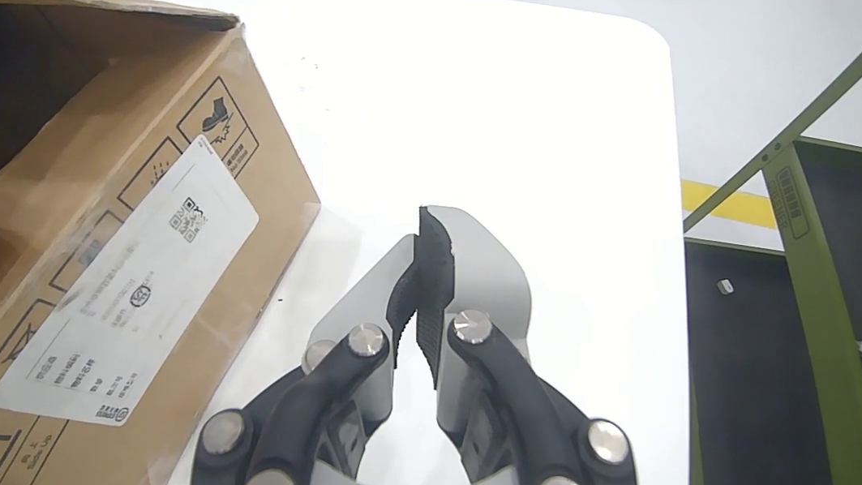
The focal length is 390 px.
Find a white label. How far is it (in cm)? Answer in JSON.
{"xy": [98, 351], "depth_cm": 16.1}
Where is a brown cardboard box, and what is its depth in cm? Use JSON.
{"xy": [83, 128], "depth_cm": 15.8}
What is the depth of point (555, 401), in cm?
7.4
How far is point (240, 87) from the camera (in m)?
0.20
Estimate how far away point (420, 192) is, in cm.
32.5
